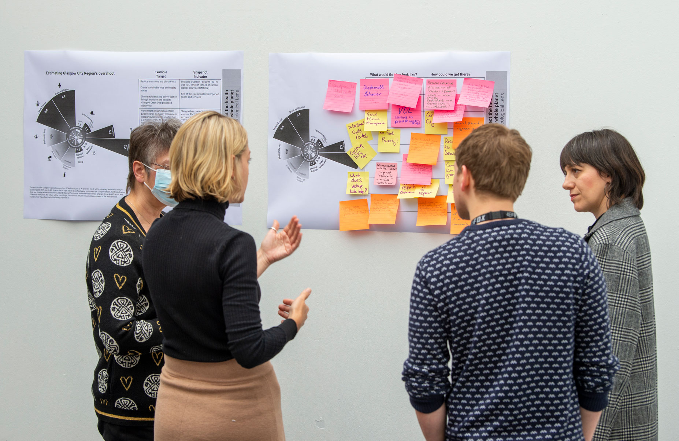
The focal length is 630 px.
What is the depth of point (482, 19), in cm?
237.7
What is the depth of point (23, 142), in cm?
262.0
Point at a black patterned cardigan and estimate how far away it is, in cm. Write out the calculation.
Position in the image: (122, 322)
Edges: (116, 204), (130, 424)
Apparent size = sqrt((130 - 116)**2 + (424 - 204)**2) = 220 px
Physical size ~ 64.1 cm
Distance = focal length * physical size / apparent size = 630 * 64.1 / 220 = 183.6 cm
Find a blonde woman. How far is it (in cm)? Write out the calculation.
Position in the image: (214, 296)
Edges: (203, 114), (225, 437)
Apparent size = sqrt((225 - 203)**2 + (437 - 114)**2) = 324 px
Physical size ~ 79.8 cm
Distance = focal length * physical size / apparent size = 630 * 79.8 / 324 = 155.2 cm
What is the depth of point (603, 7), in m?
2.337
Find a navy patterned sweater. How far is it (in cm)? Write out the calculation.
Position in the image: (511, 333)
Edges: (507, 221), (512, 439)
Apparent size = sqrt((512 - 507)**2 + (439 - 221)**2) = 218 px
Physical size ~ 48.8 cm
Distance = focal length * physical size / apparent size = 630 * 48.8 / 218 = 141.0 cm
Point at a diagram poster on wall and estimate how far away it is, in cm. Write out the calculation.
Position in the image: (375, 135)
Edges: (269, 170), (507, 92)
Apparent size = sqrt((507 - 269)**2 + (170 - 92)**2) = 250 px
Physical size ~ 97.9 cm
Distance = focal length * physical size / apparent size = 630 * 97.9 / 250 = 246.7 cm
